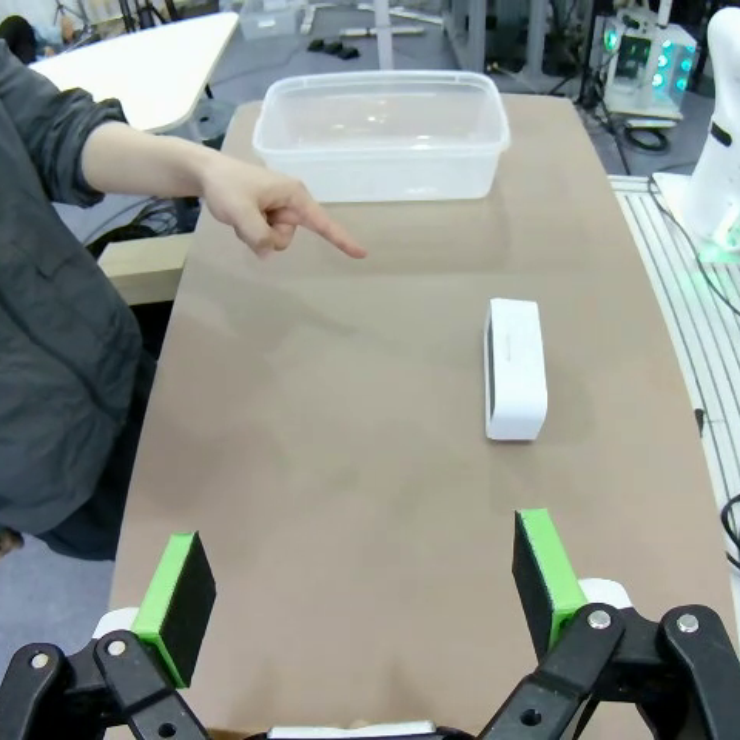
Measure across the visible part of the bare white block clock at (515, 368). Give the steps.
True size ≈ 14.1 cm
Opposite edges: (515, 299), (515, 441)
Apparent size = 441 − 299 = 142 px
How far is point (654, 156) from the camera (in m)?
2.164
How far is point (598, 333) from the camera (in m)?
0.597
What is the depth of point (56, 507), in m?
0.622
